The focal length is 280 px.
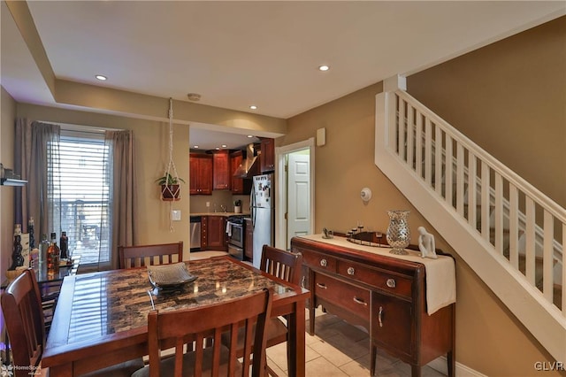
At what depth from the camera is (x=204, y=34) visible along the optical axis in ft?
6.43

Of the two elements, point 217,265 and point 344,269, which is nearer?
point 217,265

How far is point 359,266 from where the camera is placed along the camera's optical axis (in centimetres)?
232

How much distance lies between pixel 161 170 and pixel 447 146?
3031 mm

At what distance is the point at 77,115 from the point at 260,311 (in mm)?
3031

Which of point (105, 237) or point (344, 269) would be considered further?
point (105, 237)

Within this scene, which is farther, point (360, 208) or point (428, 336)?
point (360, 208)

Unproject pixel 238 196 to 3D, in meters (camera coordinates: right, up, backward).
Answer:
(-1.15, -0.19, -7.33)

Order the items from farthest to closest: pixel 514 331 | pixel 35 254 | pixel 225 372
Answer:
1. pixel 35 254
2. pixel 514 331
3. pixel 225 372

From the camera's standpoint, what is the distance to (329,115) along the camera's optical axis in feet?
11.4

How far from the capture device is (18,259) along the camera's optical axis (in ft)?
7.18

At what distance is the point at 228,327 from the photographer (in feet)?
4.02

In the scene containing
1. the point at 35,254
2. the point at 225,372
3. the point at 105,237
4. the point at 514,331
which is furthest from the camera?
the point at 105,237

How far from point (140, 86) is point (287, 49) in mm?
1675

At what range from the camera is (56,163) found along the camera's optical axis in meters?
2.85

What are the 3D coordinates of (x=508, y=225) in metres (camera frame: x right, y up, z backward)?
(1.88, -0.31, -2.37)

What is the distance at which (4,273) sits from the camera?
2.28 meters

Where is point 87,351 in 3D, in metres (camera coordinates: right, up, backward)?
(-0.70, -0.59, -1.02)

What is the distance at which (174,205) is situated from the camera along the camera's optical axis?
3492 millimetres

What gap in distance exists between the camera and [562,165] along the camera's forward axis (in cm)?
205

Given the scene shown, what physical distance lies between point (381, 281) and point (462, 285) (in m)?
0.62

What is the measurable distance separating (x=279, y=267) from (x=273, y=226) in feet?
8.52

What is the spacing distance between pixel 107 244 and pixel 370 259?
109 inches
